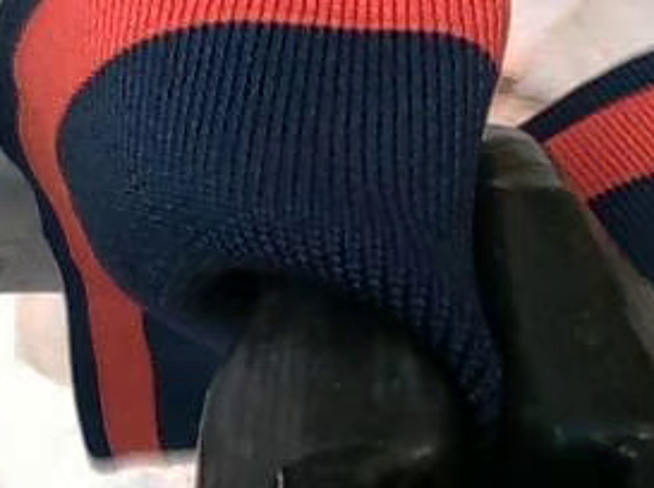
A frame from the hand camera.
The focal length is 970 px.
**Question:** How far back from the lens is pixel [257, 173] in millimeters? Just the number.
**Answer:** 63

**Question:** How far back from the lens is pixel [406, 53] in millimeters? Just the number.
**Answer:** 69

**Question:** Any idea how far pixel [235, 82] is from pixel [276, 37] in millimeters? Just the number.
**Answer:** 5

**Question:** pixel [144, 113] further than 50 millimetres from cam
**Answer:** yes

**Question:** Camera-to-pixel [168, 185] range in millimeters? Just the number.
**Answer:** 64

